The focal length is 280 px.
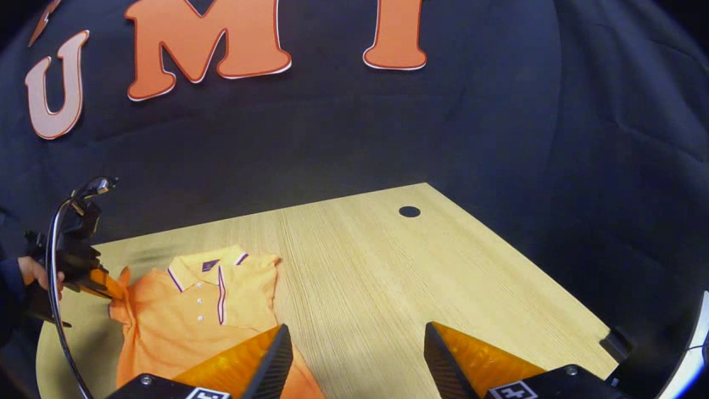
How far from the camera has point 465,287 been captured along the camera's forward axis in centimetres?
39.6

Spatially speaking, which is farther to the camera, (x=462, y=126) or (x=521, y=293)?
(x=462, y=126)

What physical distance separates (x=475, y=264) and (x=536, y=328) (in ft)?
0.59

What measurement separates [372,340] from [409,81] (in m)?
0.59

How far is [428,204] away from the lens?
66.6cm

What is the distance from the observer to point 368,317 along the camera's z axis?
13.96 inches

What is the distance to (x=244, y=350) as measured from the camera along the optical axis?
10.4cm

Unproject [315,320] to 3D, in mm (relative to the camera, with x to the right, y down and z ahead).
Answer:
(-56, 196, 353)

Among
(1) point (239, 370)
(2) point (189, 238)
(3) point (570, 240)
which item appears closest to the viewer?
(1) point (239, 370)

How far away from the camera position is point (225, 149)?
54.5 centimetres

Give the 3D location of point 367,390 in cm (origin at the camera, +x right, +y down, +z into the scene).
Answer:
(1.7, 25.0, 24.3)

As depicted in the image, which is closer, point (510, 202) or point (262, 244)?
point (262, 244)

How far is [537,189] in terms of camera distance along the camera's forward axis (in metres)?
0.77

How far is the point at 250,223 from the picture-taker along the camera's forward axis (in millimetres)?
617

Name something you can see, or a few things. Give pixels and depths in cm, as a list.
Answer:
- shirt (202, 319): 33.5 cm
- black booth wall (329, 126): 58.7 cm

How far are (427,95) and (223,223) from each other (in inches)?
24.23

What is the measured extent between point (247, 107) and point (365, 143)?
0.29 m

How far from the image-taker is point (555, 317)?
30.1cm
